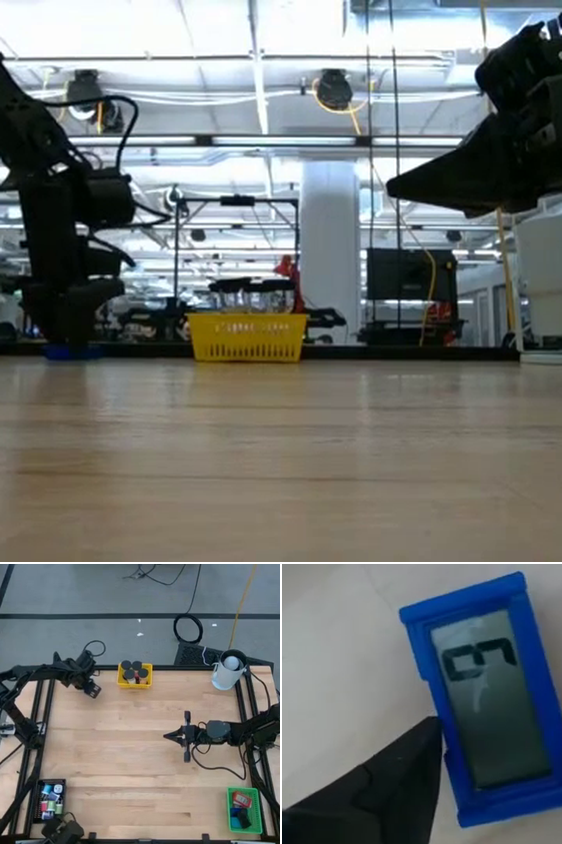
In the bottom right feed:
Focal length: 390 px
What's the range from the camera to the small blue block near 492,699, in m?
The camera is 0.102 m from the small blue block near 492,699.
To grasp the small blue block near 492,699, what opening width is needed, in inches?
Something like 1.2 in.
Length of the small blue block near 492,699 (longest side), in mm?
About 61 mm, I think.
